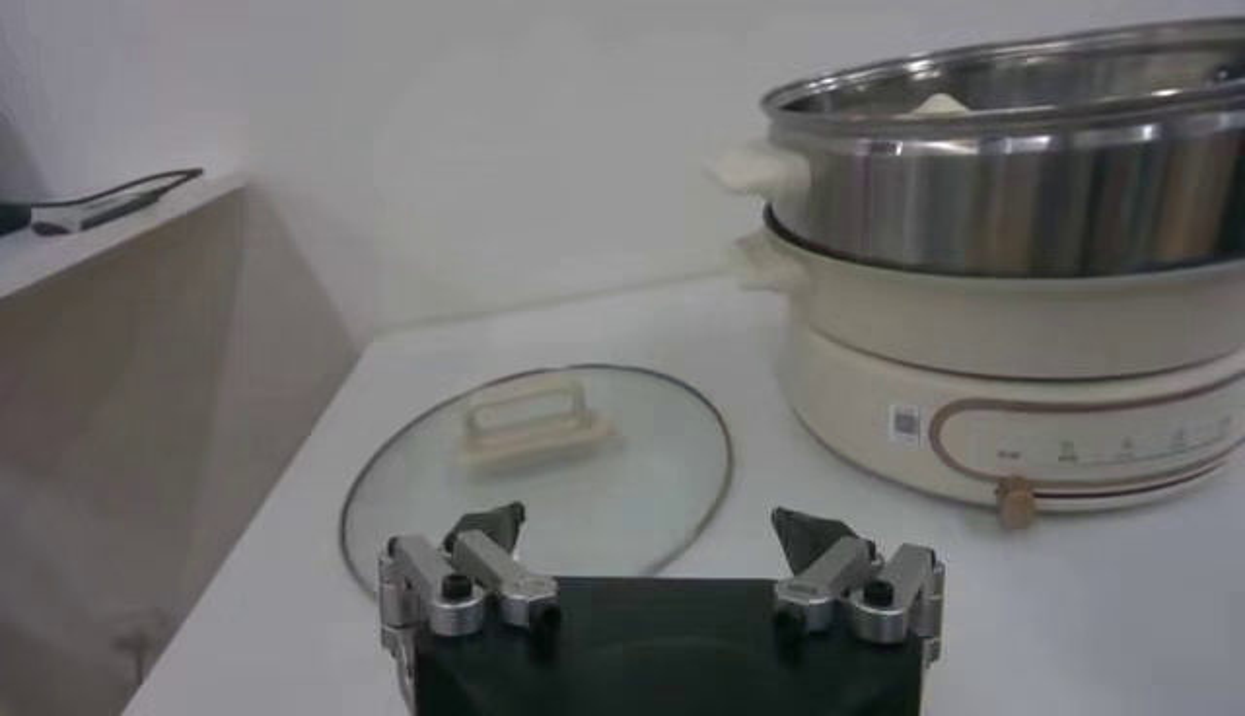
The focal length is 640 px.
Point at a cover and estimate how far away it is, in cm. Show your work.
Location: (539, 467)
Opposite edges: (351, 488), (732, 461)
Span in the image = √((732 − 351)² + (488 − 461)²) = 382 px
Real span ≈ 28.1 cm
Depth = focal length × real span ÷ span in the image = 640 × 28.1 ÷ 382 = 47.1 cm
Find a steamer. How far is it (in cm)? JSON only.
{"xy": [1012, 292], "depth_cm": 29.2}
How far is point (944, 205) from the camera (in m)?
0.291
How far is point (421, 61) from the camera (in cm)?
61.9
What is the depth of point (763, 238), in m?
0.422
